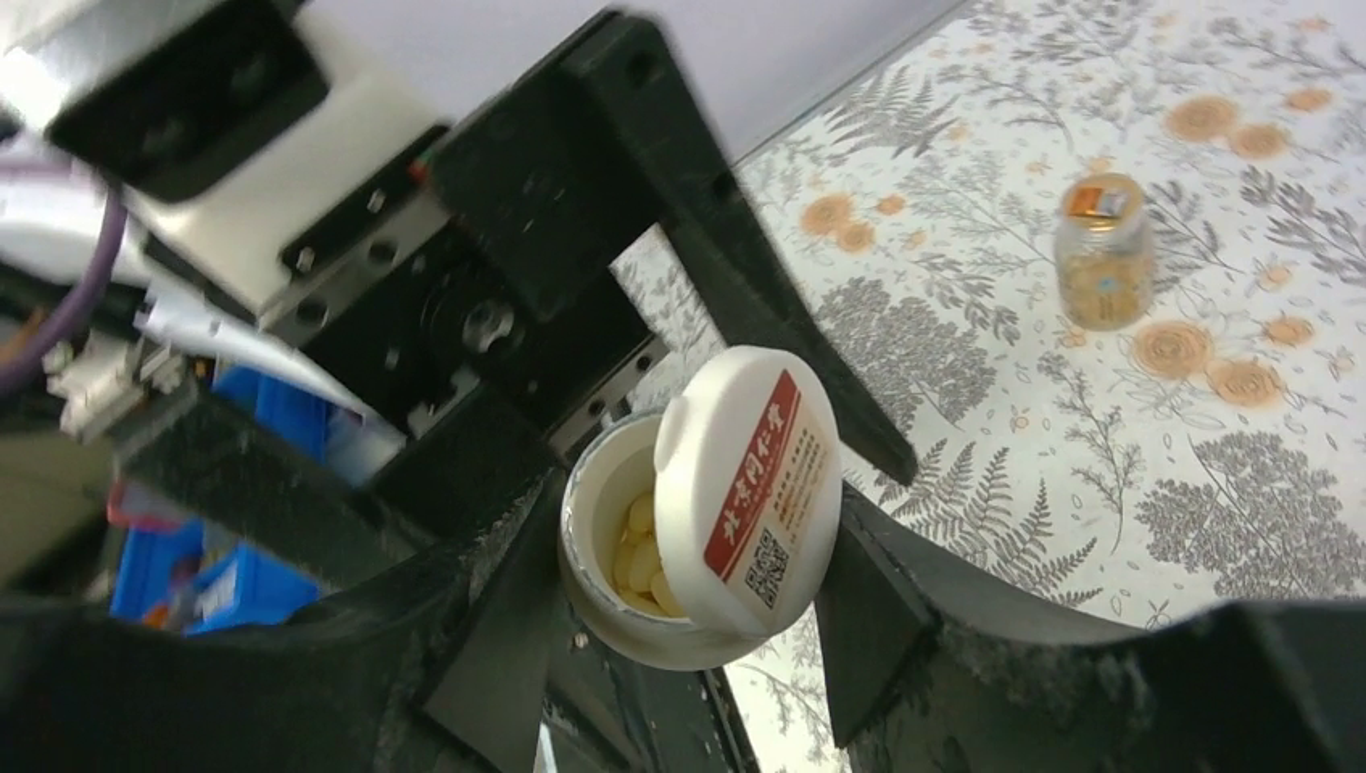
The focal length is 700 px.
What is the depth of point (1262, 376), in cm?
38.1
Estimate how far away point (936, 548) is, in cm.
9.7
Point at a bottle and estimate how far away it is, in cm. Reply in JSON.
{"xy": [1102, 248], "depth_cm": 37.6}
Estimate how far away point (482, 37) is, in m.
0.61
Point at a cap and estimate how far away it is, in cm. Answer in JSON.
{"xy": [746, 446], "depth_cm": 9.7}
